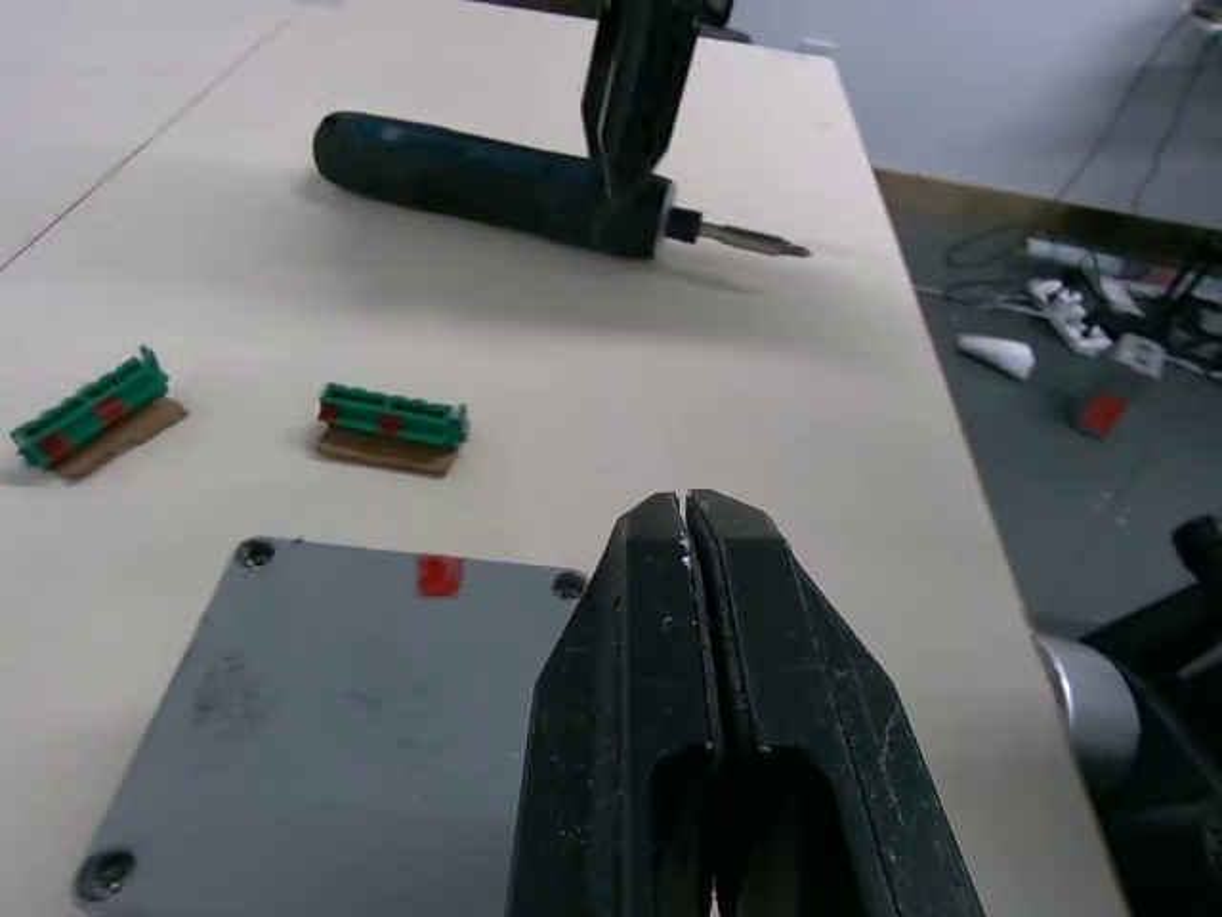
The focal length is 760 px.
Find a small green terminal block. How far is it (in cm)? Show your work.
Location: (65, 428)
Edge pixels: (79, 390), (104, 430)
Span in pixels = √((104 − 79)² + (430 − 390)²) = 47 px
Physical span ≈ 1.4 cm
Distance from the camera = focal length × physical span / span in pixels = 760 × 1.4 / 47 = 22.6 cm
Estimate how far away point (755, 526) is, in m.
0.077
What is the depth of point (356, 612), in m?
0.144
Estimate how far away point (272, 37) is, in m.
0.472
